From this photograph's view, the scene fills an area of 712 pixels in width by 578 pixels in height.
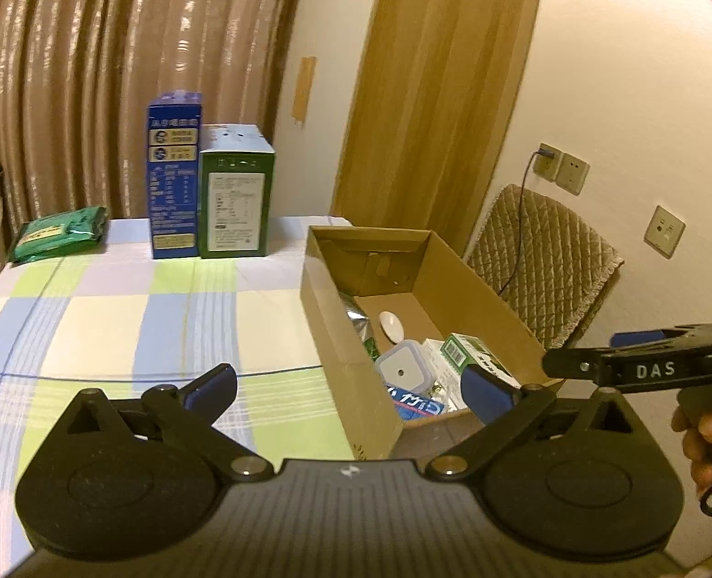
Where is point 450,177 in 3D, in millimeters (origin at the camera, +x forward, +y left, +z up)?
(905, -268, 313)

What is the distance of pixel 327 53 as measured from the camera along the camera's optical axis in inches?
31.34

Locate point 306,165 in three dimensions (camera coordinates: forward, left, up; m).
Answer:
(0.993, 0.151, 0.378)

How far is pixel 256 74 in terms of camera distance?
3.832ft

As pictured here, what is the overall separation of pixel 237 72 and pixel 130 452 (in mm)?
1497

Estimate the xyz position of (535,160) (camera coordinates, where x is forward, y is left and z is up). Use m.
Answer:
(0.805, -0.497, 0.353)

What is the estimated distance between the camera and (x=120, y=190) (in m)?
1.21

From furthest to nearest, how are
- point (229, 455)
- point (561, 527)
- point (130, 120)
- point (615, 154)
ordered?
point (130, 120), point (615, 154), point (229, 455), point (561, 527)

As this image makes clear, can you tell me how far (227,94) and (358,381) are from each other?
136.5cm

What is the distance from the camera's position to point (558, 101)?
69.6cm

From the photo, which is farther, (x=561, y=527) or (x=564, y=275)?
(x=564, y=275)

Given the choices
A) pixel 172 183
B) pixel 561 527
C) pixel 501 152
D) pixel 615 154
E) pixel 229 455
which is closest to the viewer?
pixel 561 527

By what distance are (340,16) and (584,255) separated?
0.87m

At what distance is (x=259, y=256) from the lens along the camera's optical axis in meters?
0.62

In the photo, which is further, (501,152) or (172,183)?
(501,152)

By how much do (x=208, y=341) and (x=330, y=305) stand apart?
0.18m

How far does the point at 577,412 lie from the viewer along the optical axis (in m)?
0.08

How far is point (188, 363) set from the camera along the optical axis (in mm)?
390

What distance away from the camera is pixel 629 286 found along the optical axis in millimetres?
600

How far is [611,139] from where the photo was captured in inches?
23.01

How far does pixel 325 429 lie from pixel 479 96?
87.7 cm

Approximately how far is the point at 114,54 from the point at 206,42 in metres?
0.41
